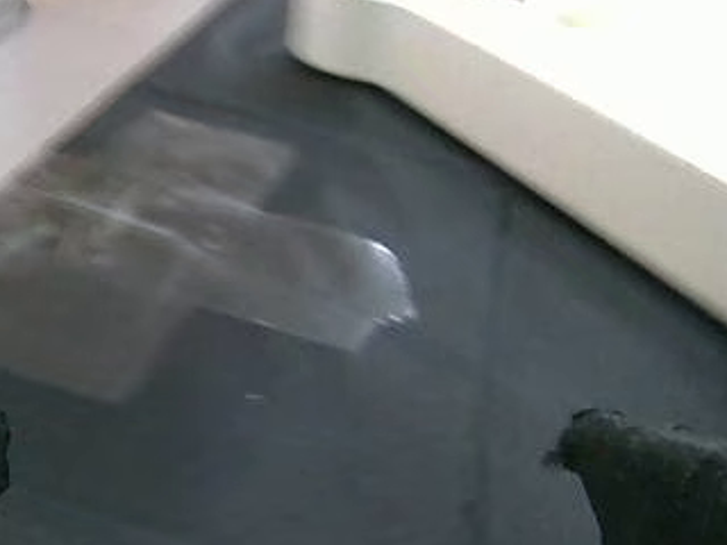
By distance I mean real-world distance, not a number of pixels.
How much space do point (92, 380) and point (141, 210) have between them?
79mm

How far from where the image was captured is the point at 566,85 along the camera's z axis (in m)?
0.315

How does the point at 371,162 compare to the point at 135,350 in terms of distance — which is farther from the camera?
the point at 371,162

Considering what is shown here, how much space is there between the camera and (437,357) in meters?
0.252

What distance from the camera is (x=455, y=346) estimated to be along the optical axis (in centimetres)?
25.9

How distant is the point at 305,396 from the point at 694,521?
152mm

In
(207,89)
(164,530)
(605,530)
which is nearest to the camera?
(605,530)

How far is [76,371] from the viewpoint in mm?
215

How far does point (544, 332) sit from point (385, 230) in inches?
2.40

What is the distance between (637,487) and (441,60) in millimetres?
274

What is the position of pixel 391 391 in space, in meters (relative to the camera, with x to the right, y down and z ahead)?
(0.007, 0.030, 0.237)

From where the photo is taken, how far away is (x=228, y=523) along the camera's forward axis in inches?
7.48

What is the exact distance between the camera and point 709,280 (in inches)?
11.23

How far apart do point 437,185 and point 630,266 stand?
0.069 m

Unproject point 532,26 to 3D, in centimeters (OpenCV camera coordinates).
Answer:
(6.1, -8.8, 35.8)

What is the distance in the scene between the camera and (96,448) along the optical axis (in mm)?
197

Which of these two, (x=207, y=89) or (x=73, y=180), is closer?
(x=73, y=180)

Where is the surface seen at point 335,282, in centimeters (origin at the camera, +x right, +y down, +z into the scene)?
(-0.8, 0.4, 27.2)

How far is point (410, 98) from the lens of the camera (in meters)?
0.370

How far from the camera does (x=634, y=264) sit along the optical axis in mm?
310

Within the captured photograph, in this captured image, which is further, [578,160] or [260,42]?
[260,42]

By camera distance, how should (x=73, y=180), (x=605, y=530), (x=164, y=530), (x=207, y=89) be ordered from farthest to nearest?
1. (x=207, y=89)
2. (x=73, y=180)
3. (x=164, y=530)
4. (x=605, y=530)

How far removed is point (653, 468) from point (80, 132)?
259mm
